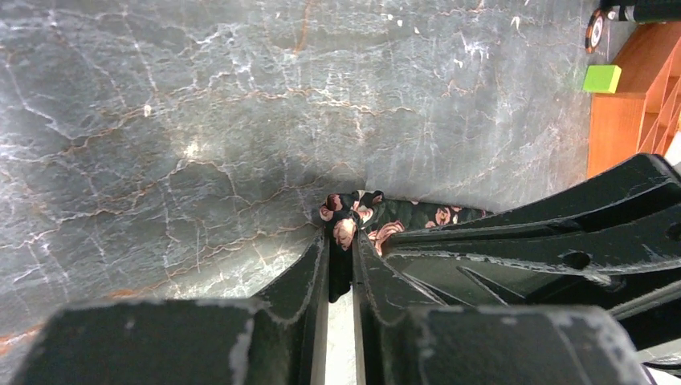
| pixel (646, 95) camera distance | 0.355 m |
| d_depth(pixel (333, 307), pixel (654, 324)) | 0.055 m |
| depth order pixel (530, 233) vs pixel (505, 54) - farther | pixel (505, 54) |
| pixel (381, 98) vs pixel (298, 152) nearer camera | pixel (298, 152) |
